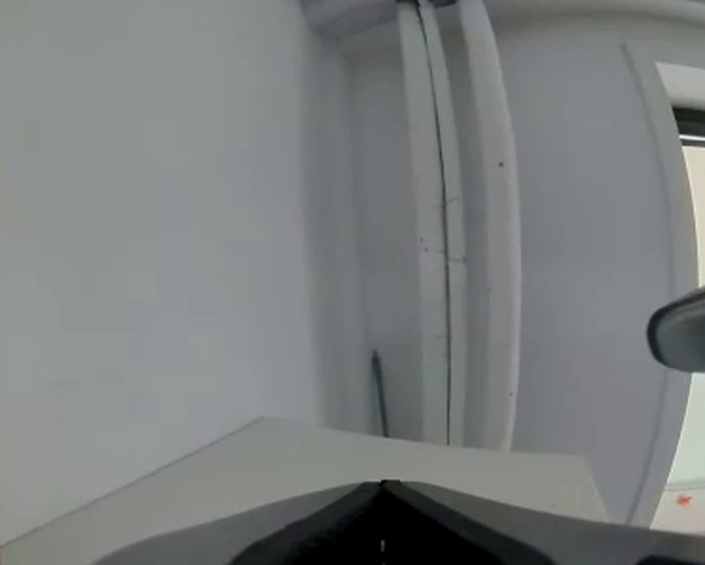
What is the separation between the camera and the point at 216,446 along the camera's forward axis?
0.430 metres

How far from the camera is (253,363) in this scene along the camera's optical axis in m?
0.570

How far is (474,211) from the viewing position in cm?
72.3

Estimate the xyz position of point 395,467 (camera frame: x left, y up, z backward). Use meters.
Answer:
(-0.058, -0.259, -0.344)

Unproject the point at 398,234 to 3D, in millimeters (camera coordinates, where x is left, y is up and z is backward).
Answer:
(-160, 171, -997)

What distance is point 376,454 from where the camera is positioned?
38.8 centimetres

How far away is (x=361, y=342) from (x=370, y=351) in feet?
0.252

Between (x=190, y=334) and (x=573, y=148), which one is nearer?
(x=190, y=334)

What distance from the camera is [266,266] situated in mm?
640

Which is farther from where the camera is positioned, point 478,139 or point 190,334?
point 478,139

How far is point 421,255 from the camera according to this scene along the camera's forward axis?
0.762 metres

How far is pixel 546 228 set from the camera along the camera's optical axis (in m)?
0.769

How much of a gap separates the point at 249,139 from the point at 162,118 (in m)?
0.211

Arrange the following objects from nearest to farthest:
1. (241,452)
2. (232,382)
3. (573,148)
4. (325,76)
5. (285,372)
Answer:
(241,452) < (232,382) < (285,372) < (573,148) < (325,76)

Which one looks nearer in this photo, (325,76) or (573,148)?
(573,148)

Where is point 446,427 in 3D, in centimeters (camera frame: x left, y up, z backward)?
(-26.6, -40.7, -71.2)

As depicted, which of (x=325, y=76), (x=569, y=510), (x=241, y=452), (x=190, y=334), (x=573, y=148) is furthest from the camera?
(x=325, y=76)

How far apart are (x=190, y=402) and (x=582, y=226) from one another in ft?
3.559

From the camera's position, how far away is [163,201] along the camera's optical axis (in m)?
0.439

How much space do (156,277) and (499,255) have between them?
0.719 metres

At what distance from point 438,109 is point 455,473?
87.3cm

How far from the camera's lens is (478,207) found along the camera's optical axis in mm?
718

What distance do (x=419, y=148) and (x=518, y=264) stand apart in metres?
0.411
